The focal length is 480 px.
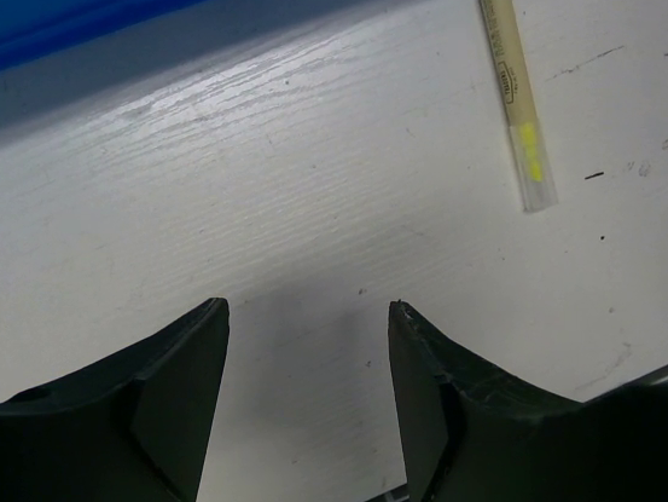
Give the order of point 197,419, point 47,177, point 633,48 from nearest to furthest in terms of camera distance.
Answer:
point 197,419, point 47,177, point 633,48

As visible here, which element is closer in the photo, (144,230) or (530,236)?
(144,230)

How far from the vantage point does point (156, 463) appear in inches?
3.43

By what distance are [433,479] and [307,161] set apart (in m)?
0.14

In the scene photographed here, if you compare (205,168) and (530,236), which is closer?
(205,168)

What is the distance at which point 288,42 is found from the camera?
193mm

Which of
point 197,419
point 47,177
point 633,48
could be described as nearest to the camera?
point 197,419

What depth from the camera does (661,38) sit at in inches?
8.32

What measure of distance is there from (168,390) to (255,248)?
4.54 inches

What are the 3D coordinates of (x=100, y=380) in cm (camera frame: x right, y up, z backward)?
(-4.1, -2.3, -8.2)

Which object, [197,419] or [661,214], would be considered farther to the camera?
[661,214]

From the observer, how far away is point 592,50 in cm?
20.9

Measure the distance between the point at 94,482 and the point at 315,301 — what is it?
0.494 ft

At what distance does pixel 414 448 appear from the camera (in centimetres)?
10.4

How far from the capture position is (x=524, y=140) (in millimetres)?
205

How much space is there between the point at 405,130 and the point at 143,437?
162 millimetres

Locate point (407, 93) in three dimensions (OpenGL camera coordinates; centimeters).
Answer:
(3.1, 6.6, -20.2)

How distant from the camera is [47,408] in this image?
0.06 meters

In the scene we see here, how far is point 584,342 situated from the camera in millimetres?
233

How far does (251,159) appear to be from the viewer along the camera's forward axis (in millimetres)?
199

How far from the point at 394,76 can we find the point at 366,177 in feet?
0.14

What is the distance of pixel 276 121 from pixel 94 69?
0.243 feet

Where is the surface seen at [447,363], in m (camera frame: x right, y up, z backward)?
(0.022, -0.022, -0.093)
